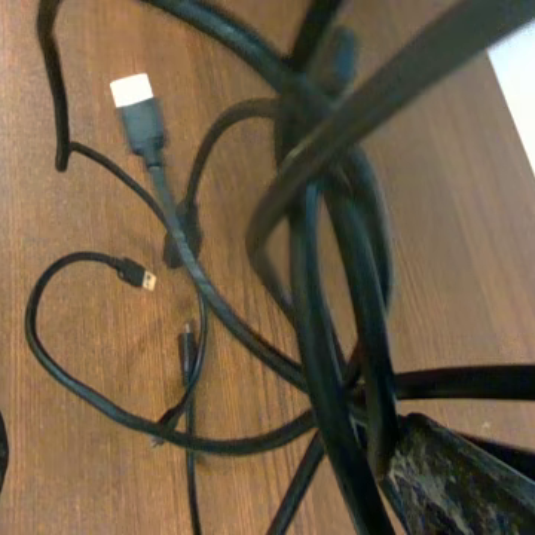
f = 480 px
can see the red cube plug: no
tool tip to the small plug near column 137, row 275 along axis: 266 millimeters
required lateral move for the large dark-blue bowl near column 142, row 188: not in this picture
